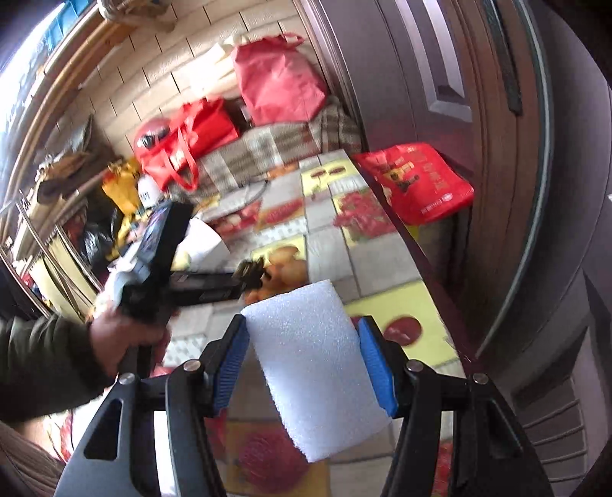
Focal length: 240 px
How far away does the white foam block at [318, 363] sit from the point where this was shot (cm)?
10.5 cm.
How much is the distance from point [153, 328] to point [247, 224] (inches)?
13.0 in.
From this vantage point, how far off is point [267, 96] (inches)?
22.9 in.
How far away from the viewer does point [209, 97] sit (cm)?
66.4 cm.
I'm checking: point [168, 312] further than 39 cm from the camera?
No.
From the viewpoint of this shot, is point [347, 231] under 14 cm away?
No.
